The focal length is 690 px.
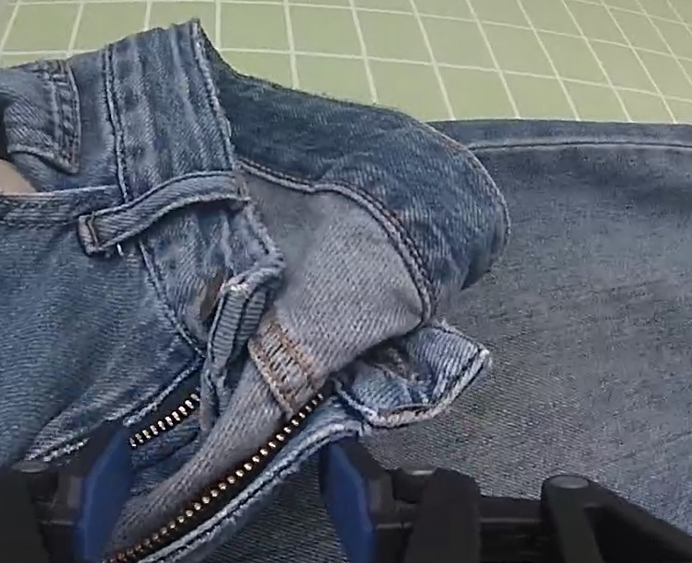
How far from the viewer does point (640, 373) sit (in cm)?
25.9

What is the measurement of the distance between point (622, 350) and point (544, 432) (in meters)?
0.054

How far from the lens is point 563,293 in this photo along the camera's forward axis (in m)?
0.272

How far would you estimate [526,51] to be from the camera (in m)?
0.379

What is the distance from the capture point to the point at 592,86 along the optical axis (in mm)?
373

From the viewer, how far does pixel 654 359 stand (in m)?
0.264

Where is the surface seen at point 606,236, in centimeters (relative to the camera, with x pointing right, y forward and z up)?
(11.9, 29.3, 1.9)

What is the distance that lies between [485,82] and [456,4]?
73 millimetres

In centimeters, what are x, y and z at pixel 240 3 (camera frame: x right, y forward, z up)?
(-5.6, 36.0, 15.7)

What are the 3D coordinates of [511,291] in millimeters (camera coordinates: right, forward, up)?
(66, 268, -4)

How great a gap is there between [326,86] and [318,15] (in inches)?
2.45

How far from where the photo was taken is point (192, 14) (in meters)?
0.350

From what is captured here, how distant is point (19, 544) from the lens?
7.4cm

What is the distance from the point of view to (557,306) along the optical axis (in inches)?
10.56

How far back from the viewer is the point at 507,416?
0.238 meters
